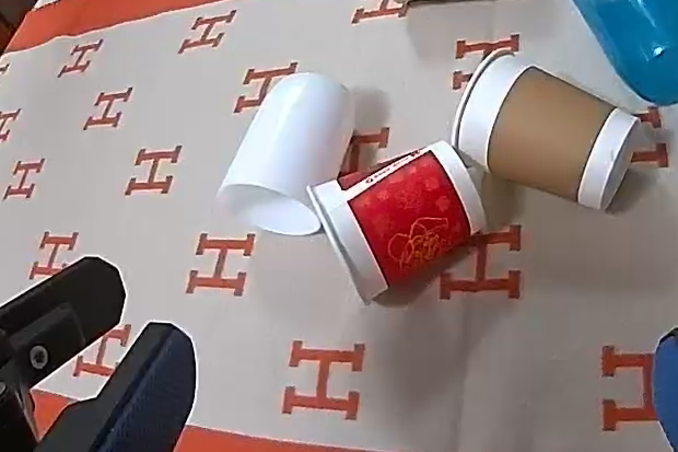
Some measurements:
open gripper how much for the red paper cup at column 396, row 220?
8.0 cm.

open gripper how much for the brown paper cup at column 524, row 126?
5.9 cm.

I need to know which of the white cup at column 293, row 146 and the brown paper cup at column 524, row 126 is farther from the camera.
The white cup.

Tell me how long the brown paper cup at column 524, row 126 is, end to end.
9.3 cm.

What depth does the camera see the red paper cup at column 396, row 220 at?
34.2 cm.

